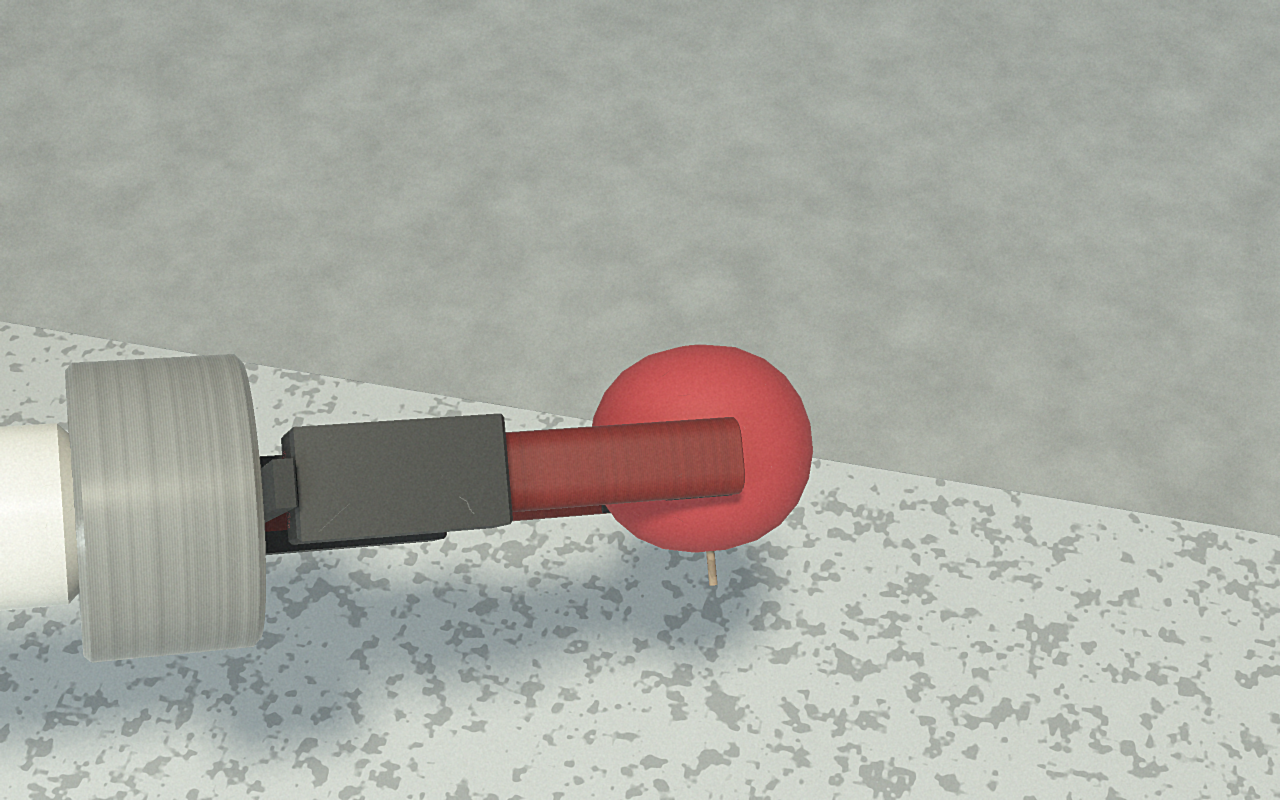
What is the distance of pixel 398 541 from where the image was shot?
23.25 inches

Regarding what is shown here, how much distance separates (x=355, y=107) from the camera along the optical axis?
2.065 metres

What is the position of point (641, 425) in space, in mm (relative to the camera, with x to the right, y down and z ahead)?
(0, 7, 533)

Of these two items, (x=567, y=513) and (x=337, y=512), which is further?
(x=567, y=513)

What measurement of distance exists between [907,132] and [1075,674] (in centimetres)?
127.6

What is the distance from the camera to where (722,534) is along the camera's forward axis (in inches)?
22.16

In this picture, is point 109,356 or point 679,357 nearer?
point 679,357

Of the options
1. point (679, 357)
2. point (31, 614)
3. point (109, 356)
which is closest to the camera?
point (679, 357)

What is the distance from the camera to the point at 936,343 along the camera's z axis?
182.9cm

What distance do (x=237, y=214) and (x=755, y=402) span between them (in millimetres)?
1475

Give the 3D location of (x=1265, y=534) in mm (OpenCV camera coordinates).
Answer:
(280, 60, 872)

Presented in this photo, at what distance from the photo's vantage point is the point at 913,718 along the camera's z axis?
31.85 inches

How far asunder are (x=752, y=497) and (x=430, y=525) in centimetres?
10.3

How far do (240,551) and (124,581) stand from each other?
0.098 ft

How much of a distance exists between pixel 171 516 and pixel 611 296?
138.3 cm

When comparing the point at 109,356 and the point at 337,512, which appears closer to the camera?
the point at 337,512

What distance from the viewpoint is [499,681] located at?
32.38 inches

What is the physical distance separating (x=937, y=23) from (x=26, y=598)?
1775mm

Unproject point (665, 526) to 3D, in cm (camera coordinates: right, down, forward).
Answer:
(0.7, 3.6, 56.2)

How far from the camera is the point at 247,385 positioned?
52.2 centimetres

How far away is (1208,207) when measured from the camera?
195.3 cm

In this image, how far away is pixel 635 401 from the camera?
560mm

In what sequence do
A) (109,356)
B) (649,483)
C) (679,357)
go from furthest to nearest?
(109,356), (679,357), (649,483)
